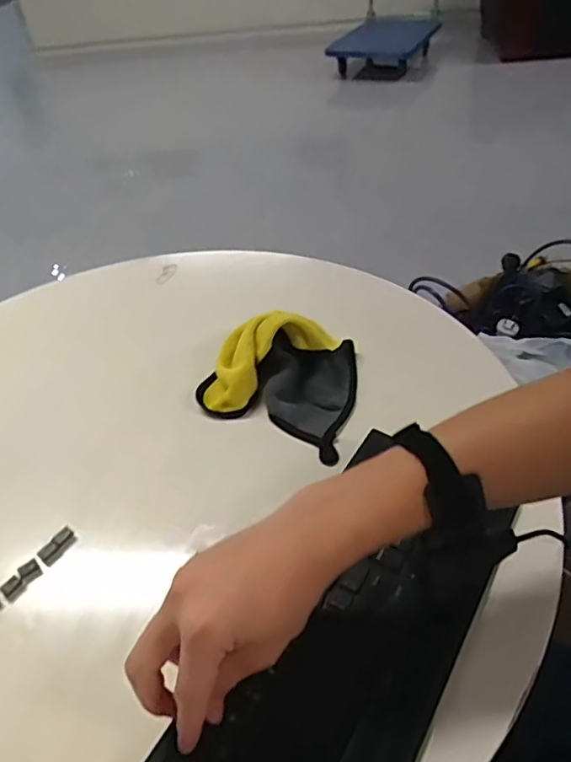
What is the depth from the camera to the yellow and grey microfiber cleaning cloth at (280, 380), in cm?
61.7
